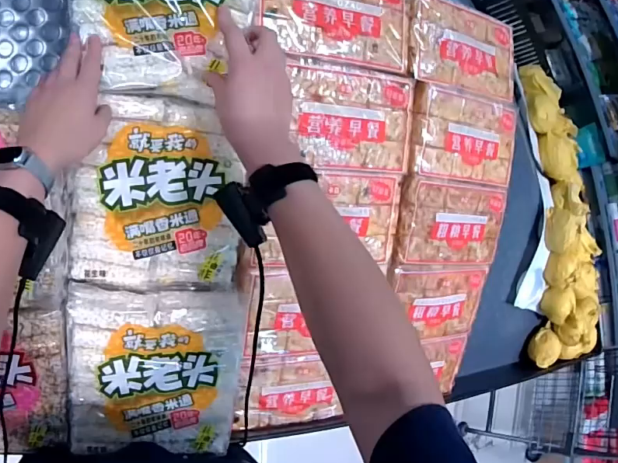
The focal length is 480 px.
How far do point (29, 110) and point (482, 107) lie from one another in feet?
2.103

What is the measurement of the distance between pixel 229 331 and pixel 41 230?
0.282 metres

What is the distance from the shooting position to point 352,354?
390 mm

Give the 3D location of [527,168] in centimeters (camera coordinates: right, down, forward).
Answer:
(46.7, -13.2, 92.4)

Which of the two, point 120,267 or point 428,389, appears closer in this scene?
point 428,389

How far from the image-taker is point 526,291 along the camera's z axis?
3.252 feet

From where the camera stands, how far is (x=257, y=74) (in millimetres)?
475

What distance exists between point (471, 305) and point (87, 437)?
672mm

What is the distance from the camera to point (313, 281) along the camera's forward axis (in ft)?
1.371

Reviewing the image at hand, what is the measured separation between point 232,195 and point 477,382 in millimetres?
853

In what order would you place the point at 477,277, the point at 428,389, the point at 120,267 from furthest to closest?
1. the point at 477,277
2. the point at 120,267
3. the point at 428,389

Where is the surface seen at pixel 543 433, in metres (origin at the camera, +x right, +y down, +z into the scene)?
(0.874, 0.652, 1.431)

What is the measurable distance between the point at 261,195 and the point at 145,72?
0.642 feet

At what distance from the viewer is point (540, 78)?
3.302 ft

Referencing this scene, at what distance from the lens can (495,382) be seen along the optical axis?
44.49 inches

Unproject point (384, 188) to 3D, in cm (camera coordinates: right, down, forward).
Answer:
(10.9, -6.0, 67.8)

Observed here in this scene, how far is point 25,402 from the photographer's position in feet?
1.554

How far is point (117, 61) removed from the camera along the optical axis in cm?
48.0

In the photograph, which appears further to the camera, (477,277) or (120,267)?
(477,277)

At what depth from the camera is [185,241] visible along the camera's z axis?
1.886 ft

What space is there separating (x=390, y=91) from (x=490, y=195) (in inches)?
10.84

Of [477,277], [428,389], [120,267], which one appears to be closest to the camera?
[428,389]
